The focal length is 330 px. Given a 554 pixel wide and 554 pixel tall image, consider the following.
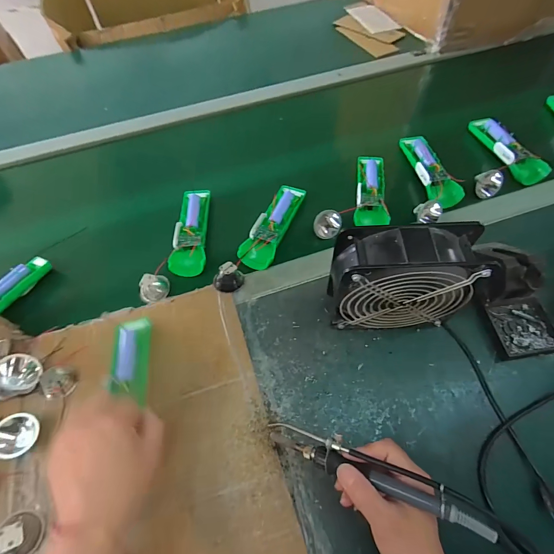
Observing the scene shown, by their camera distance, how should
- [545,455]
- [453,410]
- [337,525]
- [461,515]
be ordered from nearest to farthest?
1. [461,515]
2. [337,525]
3. [453,410]
4. [545,455]

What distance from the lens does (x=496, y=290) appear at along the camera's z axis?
1.294ft

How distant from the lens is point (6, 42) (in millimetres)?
942

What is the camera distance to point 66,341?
16.73 inches

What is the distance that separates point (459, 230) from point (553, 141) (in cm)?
38.9

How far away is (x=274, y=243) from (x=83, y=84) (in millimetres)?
728

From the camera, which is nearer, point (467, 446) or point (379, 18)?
point (467, 446)

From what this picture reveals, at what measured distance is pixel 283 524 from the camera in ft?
1.045

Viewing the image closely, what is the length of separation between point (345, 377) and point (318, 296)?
11.2 cm

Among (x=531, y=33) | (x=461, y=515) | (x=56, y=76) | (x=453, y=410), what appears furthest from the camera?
(x=56, y=76)

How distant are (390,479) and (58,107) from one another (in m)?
1.053

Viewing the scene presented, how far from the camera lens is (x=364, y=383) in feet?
1.280

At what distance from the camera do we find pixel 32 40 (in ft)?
6.207

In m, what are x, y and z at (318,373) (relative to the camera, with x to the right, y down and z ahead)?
(0.051, 0.119, 0.401)

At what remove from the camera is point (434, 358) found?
397mm

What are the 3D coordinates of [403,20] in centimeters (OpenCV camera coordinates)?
(26.4, -53.4, 70.3)

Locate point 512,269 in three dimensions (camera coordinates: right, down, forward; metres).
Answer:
(0.266, -0.008, 0.373)

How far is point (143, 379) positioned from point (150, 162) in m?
0.595

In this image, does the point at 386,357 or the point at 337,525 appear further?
the point at 386,357

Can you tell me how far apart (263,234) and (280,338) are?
152 mm

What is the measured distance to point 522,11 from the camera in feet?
2.050

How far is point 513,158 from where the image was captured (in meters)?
0.495

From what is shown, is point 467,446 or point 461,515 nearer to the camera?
point 461,515
